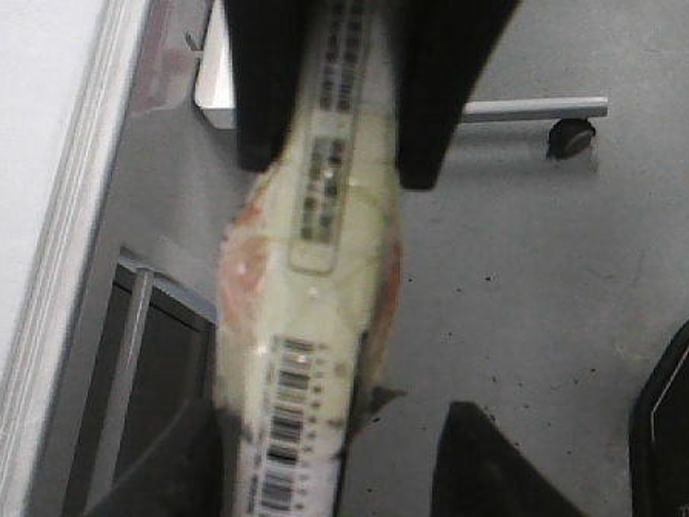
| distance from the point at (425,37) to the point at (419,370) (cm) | 100.4 |
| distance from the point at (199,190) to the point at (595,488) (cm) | 71.6 |
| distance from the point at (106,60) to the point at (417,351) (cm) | 82.7 |
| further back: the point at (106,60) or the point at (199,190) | point at (199,190) |
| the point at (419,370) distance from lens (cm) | 107.1 |
